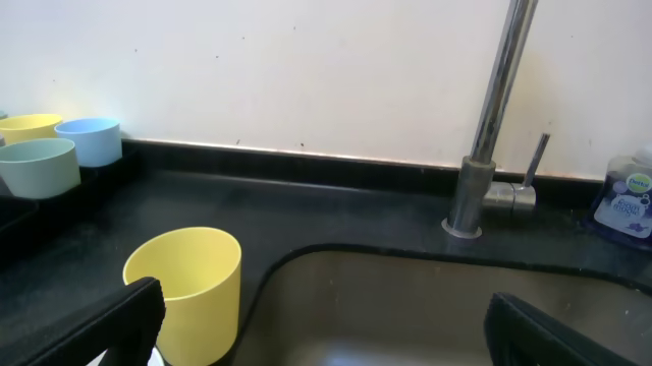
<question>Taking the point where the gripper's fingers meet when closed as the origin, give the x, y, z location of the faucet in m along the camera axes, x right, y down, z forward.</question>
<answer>(0.178, -0.026, 0.282)</answer>
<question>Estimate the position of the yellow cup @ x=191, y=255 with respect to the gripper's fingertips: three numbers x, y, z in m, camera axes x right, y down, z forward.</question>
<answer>(-0.105, 0.020, 0.163)</answer>
